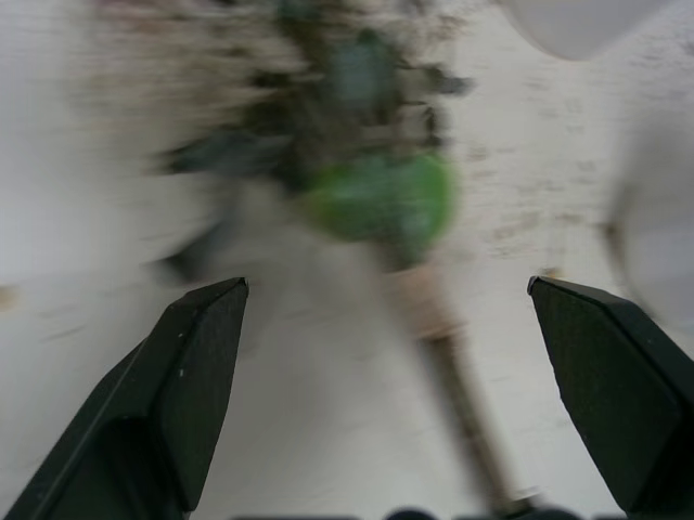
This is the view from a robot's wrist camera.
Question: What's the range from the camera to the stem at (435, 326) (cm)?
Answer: 14.8 cm

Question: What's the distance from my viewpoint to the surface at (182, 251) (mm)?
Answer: 122 mm

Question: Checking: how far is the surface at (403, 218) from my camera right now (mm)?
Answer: 120 mm

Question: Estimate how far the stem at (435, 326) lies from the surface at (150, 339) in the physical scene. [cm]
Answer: 10.0 cm

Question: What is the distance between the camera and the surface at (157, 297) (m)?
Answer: 0.117 m

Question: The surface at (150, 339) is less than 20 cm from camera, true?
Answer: yes

